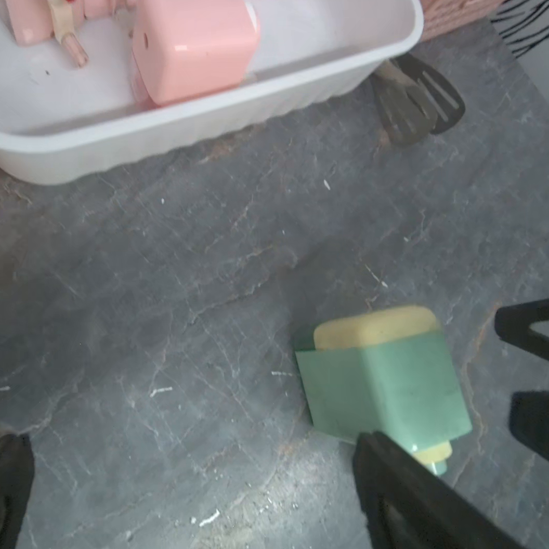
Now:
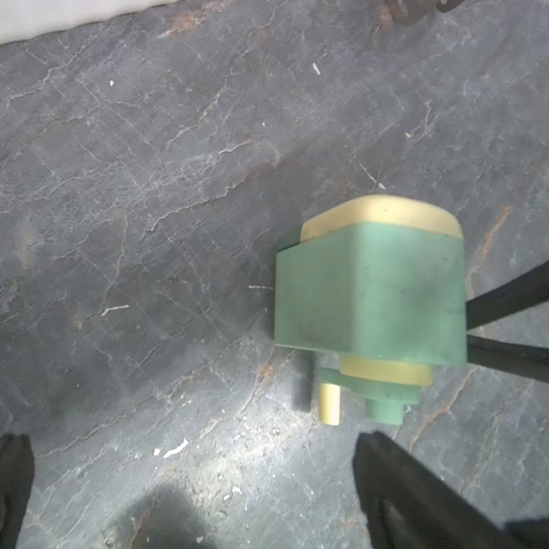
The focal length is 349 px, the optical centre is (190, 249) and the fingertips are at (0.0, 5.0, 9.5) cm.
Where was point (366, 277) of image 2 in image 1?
[382, 391]
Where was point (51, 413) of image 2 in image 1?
[107, 481]
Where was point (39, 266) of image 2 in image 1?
[102, 353]
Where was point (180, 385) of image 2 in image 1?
[213, 460]
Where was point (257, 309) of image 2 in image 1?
[279, 393]
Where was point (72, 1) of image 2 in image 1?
[140, 150]
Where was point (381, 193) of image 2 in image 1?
[382, 297]
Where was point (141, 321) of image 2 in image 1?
[182, 402]
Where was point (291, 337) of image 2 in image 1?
[330, 430]
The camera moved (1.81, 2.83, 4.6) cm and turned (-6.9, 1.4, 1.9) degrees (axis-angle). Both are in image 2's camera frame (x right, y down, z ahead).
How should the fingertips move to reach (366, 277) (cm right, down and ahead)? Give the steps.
Match in image 1: (382, 391)
Lens distortion: small, but non-square pixels can throw off triangulation
Depth ≈ 13.9 cm
Right of the camera = (x - centre x) × depth / focal length = (366 - 190) × 13.9 / 349 = 7.0 cm
Down from the camera = (y - centre y) × depth / focal length = (277 - 249) × 13.9 / 349 = 1.1 cm
From the fingertips = (right, down, depth) - fingertips = (7.0, 1.1, 13.9) - (0.0, 5.0, 9.5) = (7.0, -3.9, 4.4) cm
Between the fingers? no
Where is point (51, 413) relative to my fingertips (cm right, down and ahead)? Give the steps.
Match in image 1: (107, 481)
Lens distortion: small
With the camera's turn undone = (107, 481) rotated by (6.9, -1.4, -1.9) degrees = (111, 428)
Disparity in x = 111 - 51 = 60 px
Pixels from centre = 111 - 190 = -79 px
Depth = (focal length × move right - pixels from centre × move ahead) / disparity = (349 × 1.81 - (-79) × 4.6) / 60 = (631.69 - (-363.4)) / 60 = 995.09 / 60 = 16.6 cm
Right of the camera ≈ -6.6 cm
Down from the camera ≈ 7.3 cm
From the fingertips = (right, down, depth) - fingertips = (-6.6, 7.3, 16.6) - (0.0, 5.0, 9.5) = (-6.6, 2.3, 7.1) cm
Between the fingers? no
